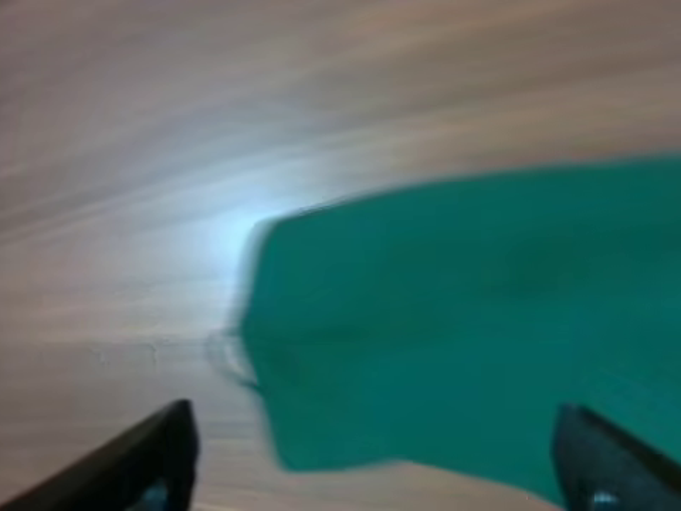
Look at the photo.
Lateral shift needed to align the end effector with the green cloth located at (x=619, y=286)? Roughly is fine. Reply in plain English.
The side-to-side move that centers the gripper on the green cloth located at (x=619, y=286) is 14 centimeters right.
Would the green cloth located at (x=619, y=286) remain out ahead of the end effector after it moves 7 centimeters forward?
Yes.
